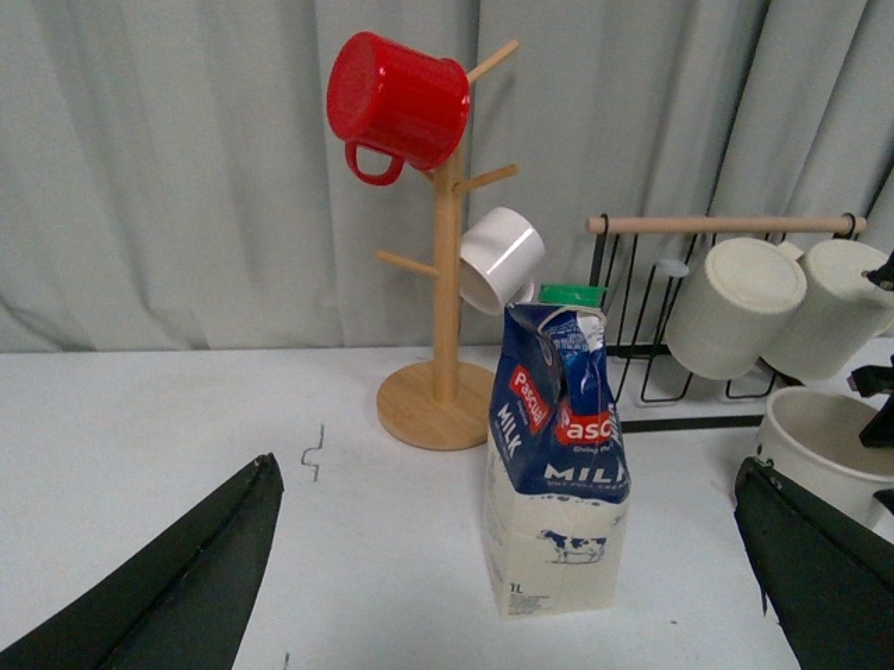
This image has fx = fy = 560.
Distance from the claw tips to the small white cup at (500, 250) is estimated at 0.367 m.
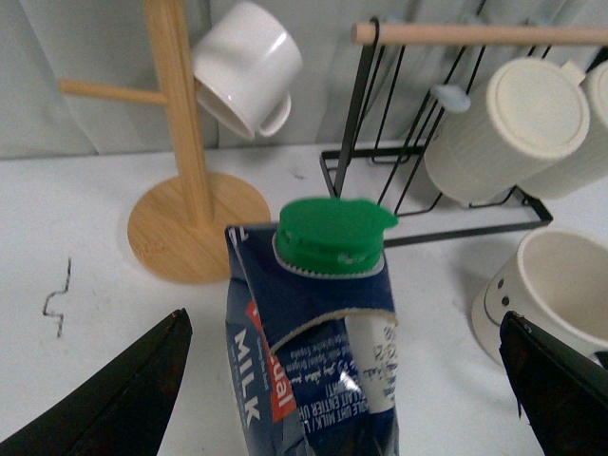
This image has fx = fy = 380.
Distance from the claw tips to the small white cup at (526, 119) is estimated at 0.218 m.
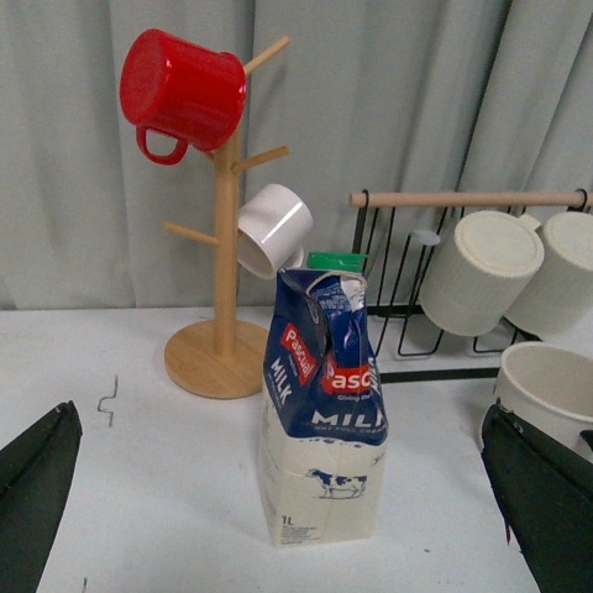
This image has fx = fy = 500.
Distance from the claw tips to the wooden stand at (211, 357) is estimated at 0.409 m.
